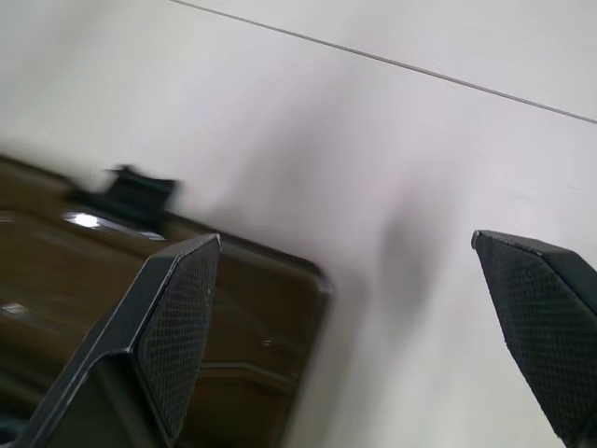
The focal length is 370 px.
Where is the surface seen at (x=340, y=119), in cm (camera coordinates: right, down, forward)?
(2.3, -5.2, 18.1)

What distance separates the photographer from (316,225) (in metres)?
0.158

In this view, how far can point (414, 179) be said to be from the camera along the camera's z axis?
0.167 m

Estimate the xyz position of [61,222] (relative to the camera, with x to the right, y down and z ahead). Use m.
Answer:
(-0.103, 0.000, 0.161)

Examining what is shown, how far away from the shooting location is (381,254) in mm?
153

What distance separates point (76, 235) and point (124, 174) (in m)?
0.034

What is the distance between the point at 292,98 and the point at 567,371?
0.159 m

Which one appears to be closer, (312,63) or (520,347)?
(520,347)

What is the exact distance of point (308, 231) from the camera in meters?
0.157

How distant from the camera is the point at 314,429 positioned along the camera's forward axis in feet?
0.423

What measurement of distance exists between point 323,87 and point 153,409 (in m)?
0.168

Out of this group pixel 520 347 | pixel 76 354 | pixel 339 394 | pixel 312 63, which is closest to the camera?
pixel 76 354

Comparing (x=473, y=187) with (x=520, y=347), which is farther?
(x=473, y=187)

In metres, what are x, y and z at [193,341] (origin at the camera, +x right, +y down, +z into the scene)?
(-0.021, 0.025, 0.077)

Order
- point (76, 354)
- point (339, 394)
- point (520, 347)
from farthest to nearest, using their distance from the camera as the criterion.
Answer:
point (339, 394)
point (520, 347)
point (76, 354)

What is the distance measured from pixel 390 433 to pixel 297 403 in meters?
0.034

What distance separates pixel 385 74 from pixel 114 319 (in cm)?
18.0

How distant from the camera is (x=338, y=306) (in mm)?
146

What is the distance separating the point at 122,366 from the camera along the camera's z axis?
0.185ft

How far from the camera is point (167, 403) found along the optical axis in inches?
2.56

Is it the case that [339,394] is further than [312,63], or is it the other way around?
[312,63]

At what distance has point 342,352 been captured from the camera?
0.455 ft

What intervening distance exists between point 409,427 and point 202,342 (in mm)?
86
